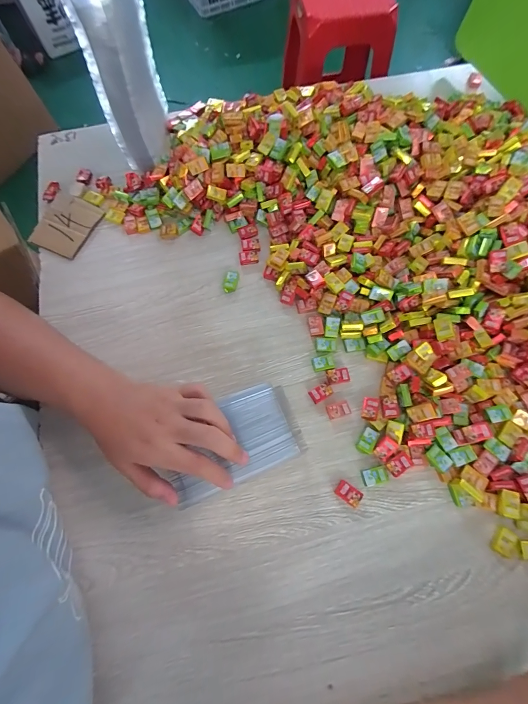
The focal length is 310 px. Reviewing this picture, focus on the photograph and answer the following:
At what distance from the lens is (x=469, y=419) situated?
0.346m

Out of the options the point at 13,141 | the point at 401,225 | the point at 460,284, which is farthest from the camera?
the point at 13,141

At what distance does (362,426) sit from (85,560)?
1.075 ft

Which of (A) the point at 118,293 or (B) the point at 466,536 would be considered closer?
(B) the point at 466,536

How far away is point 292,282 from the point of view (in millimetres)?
414

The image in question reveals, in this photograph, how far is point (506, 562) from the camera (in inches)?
12.45

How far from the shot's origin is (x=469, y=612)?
303 mm

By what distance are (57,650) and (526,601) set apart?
16.59 inches

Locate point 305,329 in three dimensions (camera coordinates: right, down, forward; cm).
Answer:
(5.4, -3.0, 40.3)

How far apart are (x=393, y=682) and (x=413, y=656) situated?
29mm

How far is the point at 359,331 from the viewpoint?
38.4cm

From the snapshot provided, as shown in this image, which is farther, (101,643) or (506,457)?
(506,457)

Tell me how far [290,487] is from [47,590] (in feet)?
0.731

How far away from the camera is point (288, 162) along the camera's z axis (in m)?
0.427

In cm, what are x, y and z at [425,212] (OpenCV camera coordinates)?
(22.2, -19.1, 42.1)

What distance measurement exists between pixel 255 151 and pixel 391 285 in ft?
0.888

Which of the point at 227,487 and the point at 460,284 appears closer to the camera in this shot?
the point at 227,487

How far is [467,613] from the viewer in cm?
30.3

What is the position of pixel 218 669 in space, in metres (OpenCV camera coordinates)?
(-0.042, 0.295, 0.284)

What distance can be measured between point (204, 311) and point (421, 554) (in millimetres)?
371

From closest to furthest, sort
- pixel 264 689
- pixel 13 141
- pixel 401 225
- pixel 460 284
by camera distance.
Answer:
1. pixel 264 689
2. pixel 460 284
3. pixel 401 225
4. pixel 13 141

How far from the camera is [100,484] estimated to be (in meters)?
0.339

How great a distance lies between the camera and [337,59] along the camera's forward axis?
1.018m
